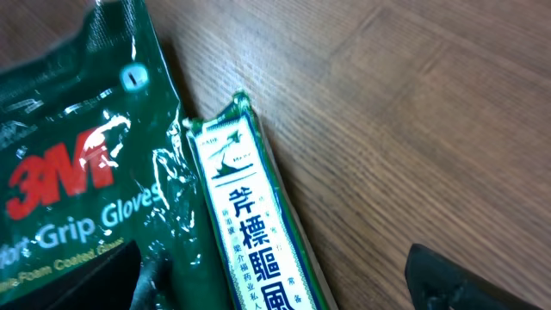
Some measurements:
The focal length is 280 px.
[request] Quick one: in the hand's frame, is the packet at pixel [274, 275] up or down from the tool line, and how far (inches)?
[reply] 0.1 inches down.
